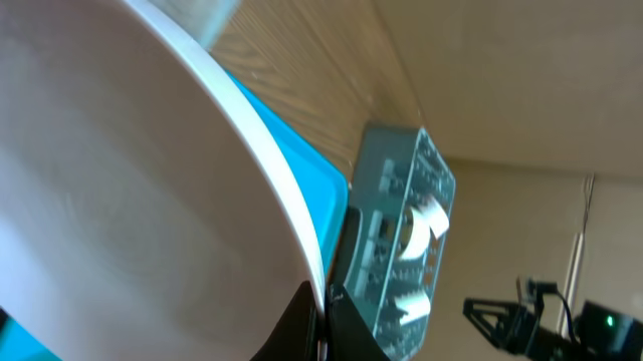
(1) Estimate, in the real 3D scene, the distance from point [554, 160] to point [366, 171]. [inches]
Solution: ~29.1 inches
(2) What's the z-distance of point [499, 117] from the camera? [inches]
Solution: ~32.8 inches
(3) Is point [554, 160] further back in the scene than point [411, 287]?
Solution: yes
